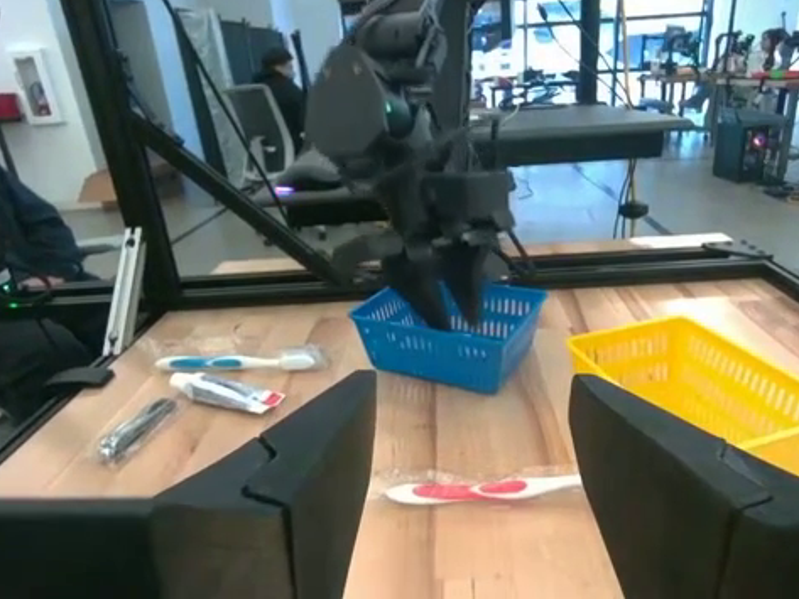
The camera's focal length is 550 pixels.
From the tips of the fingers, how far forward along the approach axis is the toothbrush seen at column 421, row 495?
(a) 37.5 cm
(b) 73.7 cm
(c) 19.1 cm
c
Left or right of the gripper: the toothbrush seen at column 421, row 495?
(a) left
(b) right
a
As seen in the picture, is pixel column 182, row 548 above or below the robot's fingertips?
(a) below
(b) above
a
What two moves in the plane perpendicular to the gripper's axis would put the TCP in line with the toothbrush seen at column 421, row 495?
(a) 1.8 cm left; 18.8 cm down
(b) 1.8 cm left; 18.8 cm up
a
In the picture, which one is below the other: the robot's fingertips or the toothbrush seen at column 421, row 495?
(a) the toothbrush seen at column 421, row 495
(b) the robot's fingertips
a
